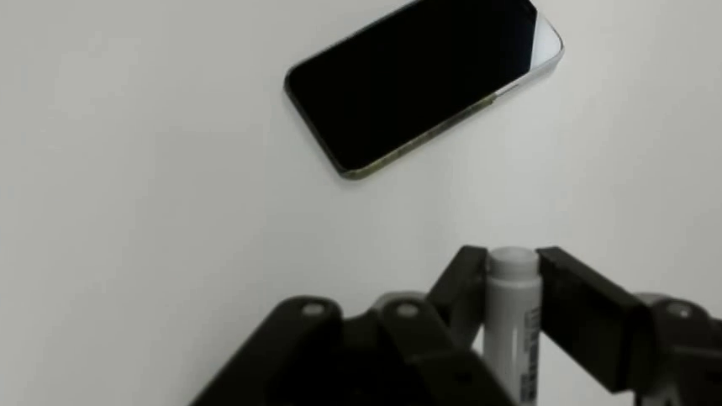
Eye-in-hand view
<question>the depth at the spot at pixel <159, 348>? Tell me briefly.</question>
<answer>Along the camera's viewing axis, the spot at pixel <159, 348> is 0.311 metres out.</answer>
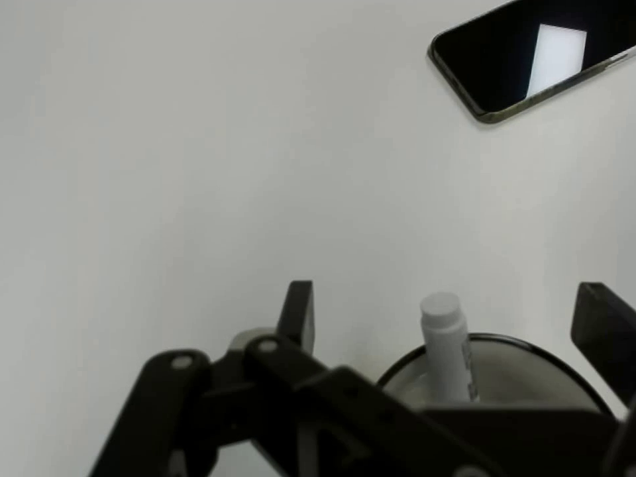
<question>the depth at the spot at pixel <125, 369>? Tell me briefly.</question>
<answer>Along the camera's viewing axis, the spot at pixel <125, 369> is 0.270 metres out.</answer>
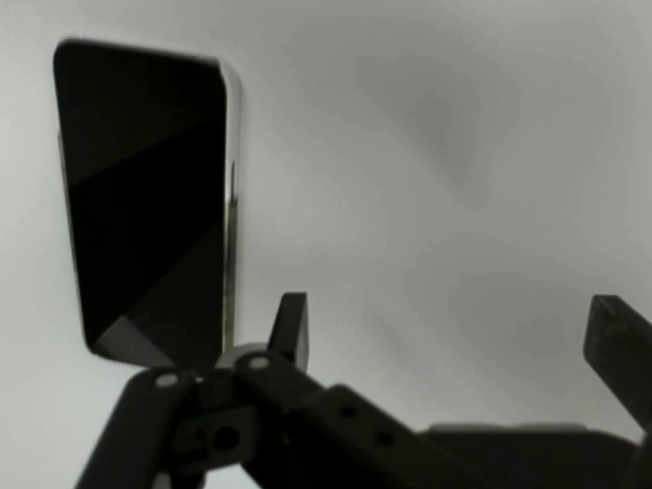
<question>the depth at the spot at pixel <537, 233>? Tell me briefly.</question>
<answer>Along the camera's viewing axis, the spot at pixel <537, 233> is 0.206 metres out.</answer>
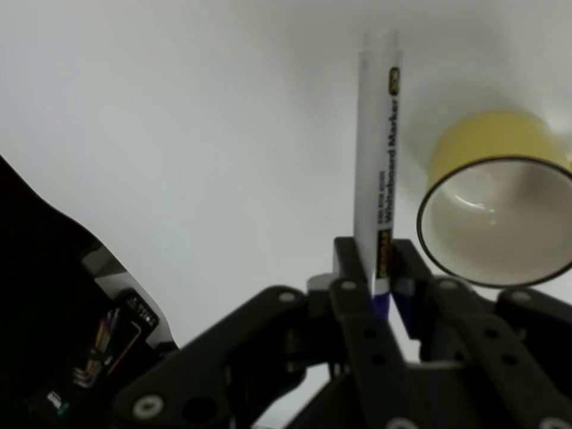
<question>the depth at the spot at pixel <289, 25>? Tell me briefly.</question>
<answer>Along the camera's viewing axis, the spot at pixel <289, 25> is 0.314 metres out.</answer>
